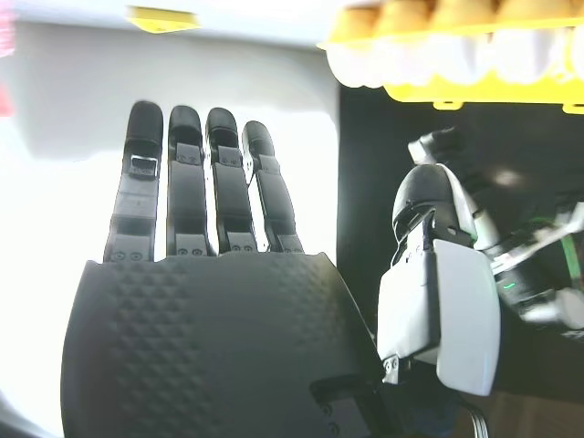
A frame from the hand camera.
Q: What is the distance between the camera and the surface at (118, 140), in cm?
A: Maybe 31.2 cm.
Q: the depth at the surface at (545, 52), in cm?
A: Estimated at 17.6 cm.
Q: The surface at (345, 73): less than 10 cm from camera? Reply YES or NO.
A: NO
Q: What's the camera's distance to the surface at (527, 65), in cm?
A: Approximately 18.3 cm.
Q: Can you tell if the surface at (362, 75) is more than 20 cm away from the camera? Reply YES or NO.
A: YES
